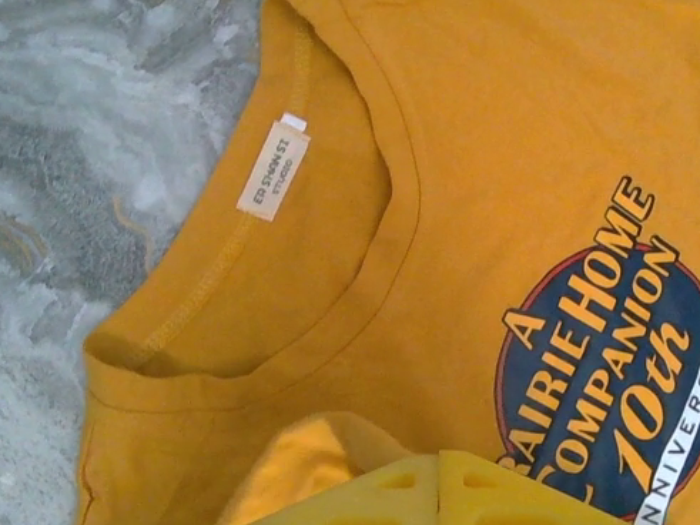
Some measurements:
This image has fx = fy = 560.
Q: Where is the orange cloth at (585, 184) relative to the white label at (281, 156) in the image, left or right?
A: right
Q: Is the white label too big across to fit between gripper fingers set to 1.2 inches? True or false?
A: false
